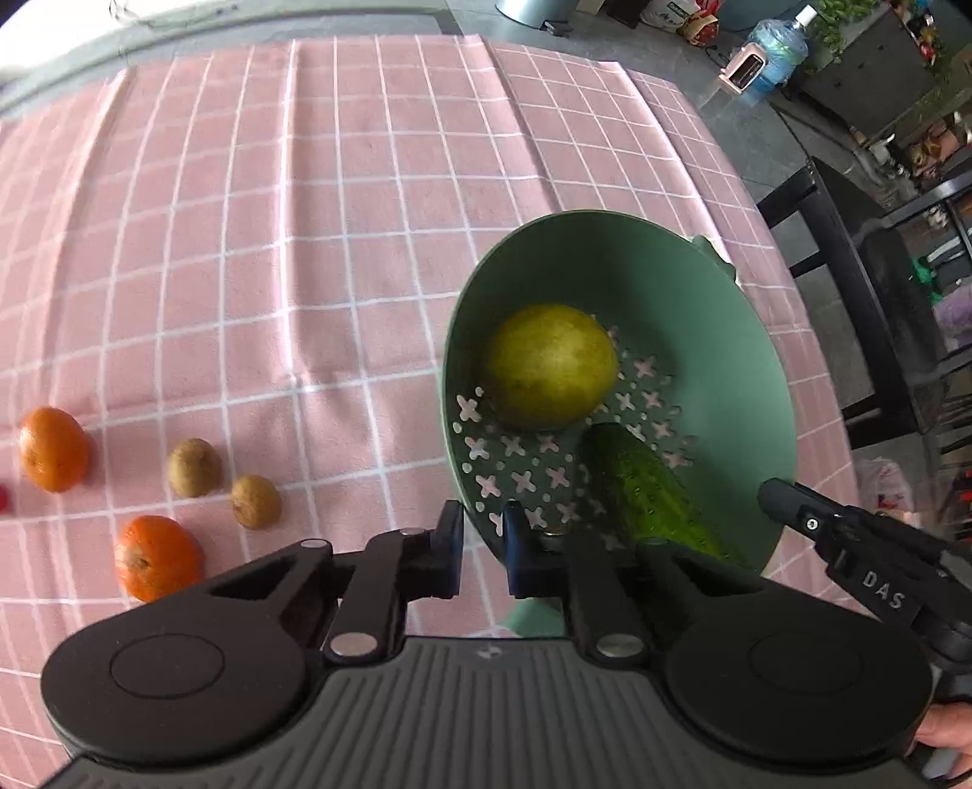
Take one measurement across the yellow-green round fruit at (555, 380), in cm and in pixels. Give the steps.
Actual size ≈ 5.7 cm
Edge pixels: (520, 311), (575, 420)
Size in pixels = √((575 − 520)² + (420 − 311)²) = 122 px
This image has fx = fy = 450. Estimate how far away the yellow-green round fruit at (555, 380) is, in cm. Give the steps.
Depth = focal length × actual size / size in pixels = 450 × 5.7 / 122 = 21.0 cm
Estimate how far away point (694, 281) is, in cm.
21.8
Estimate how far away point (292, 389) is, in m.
0.217
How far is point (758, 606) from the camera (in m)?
0.064
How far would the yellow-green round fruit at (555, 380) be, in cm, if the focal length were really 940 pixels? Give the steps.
Depth = focal length × actual size / size in pixels = 940 × 5.7 / 122 = 43.9 cm
